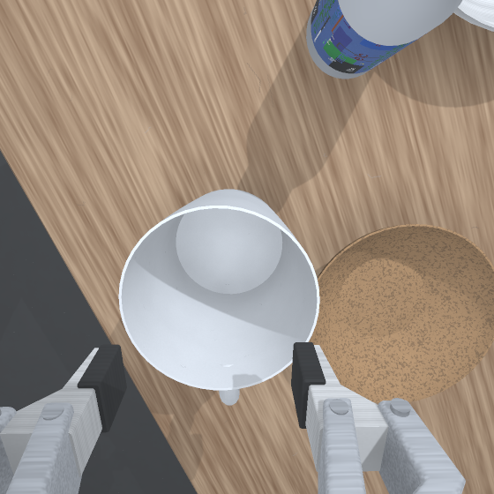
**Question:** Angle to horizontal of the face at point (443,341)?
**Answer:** 45 degrees.

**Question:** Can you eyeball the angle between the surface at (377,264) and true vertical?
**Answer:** 90 degrees.

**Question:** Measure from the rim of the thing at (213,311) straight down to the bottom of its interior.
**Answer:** 3.8 in.

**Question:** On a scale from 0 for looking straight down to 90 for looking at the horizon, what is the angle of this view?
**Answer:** 15 degrees.

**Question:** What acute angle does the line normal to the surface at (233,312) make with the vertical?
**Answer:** 87 degrees.

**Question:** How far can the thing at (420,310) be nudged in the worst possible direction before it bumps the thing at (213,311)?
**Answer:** 0.6 in.

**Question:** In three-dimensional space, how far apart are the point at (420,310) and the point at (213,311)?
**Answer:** 6.0 in.

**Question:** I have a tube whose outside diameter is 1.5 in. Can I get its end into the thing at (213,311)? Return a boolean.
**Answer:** True

